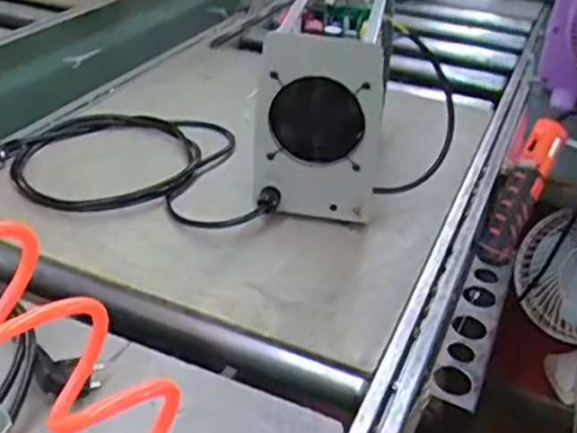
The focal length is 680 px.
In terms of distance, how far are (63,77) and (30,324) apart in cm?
96.9

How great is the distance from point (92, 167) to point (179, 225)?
0.188 metres

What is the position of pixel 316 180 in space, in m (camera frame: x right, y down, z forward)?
(0.034, -0.044, 0.820)

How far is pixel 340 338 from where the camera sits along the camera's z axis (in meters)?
0.698

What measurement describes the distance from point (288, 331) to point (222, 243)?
16.4cm

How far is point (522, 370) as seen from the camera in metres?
1.187

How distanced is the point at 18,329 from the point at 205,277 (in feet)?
1.374

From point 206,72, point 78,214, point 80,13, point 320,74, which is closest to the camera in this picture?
point 320,74

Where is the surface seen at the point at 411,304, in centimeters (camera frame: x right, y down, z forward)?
(13.8, 9.9, 76.2)

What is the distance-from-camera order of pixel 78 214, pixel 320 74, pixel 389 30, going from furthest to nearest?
1. pixel 389 30
2. pixel 78 214
3. pixel 320 74

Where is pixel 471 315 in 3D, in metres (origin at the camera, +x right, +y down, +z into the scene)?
(0.214, 0.116, 0.794)

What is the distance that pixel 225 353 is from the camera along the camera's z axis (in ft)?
2.385

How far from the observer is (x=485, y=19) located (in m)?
1.749

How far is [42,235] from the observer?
2.700 ft

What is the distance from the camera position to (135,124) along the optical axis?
106.2cm

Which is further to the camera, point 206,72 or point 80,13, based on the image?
point 80,13

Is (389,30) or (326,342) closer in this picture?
(326,342)

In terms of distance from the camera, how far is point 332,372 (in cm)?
68.7

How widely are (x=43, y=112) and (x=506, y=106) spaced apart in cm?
83.6

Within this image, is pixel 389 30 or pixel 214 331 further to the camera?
pixel 389 30

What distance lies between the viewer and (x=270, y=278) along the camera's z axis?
2.542 feet

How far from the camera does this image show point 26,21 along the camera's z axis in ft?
5.119

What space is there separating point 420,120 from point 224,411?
0.845 m
